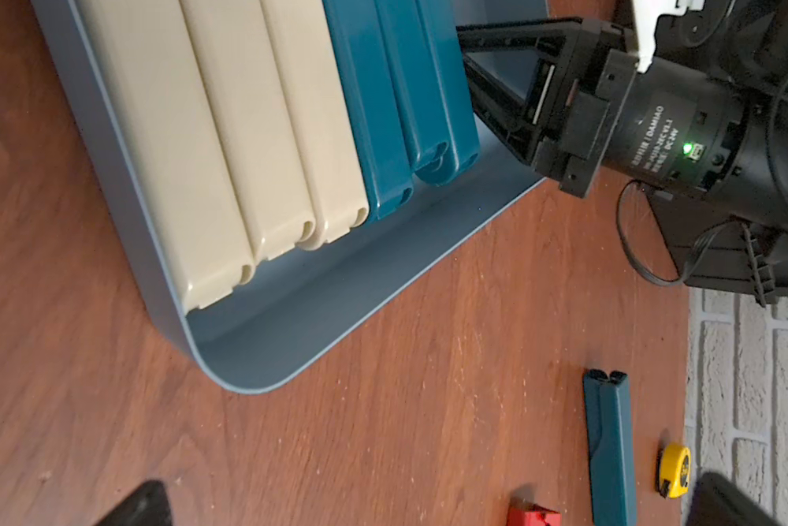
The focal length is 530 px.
Question: you're the gripper. is the box at <314, 327> less than 0.26 meters from your fingertips? (Y/N)
Answer: Y

